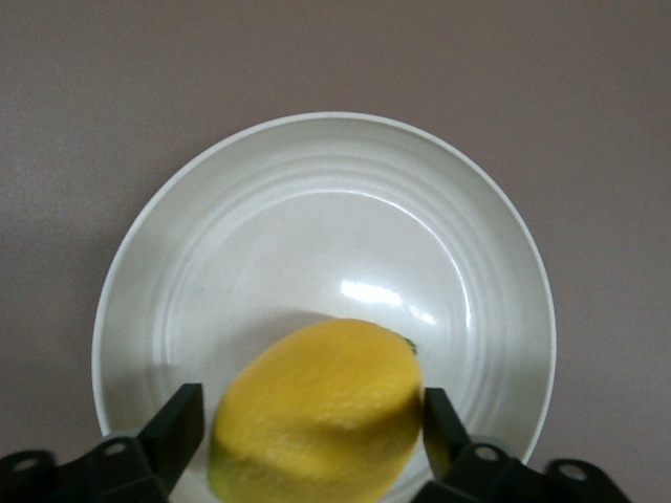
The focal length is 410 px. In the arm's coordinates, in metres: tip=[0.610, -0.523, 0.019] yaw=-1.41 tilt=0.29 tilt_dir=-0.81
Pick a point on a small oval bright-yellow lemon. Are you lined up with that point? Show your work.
Small oval bright-yellow lemon: at (320, 412)
Going straight down, the gripper lands at: (313, 409)
Error right in the image ≈ -0.003 m
Error up in the image ≈ 0.011 m
Image right, in the arm's axes = (cos(yaw), sin(yaw)) = (cos(-1.41), sin(-1.41)) = (0.160, -0.987)
Image up, in the arm's axes = (-sin(yaw), cos(yaw)) = (0.987, 0.160)
Move = error right × image right + error up × image up = -0.003 × (0.160, -0.987) + 0.011 × (0.987, 0.160) = (0.010, 0.005) m
Goal = tip + move = (0.610, -0.523) + (0.010, 0.005) = (0.620, -0.518) m
Length of the move = √(0.010² + 0.005²) = 0.011 m
Lined up (within 0.02 m)? 0.011 < 0.02, so yes
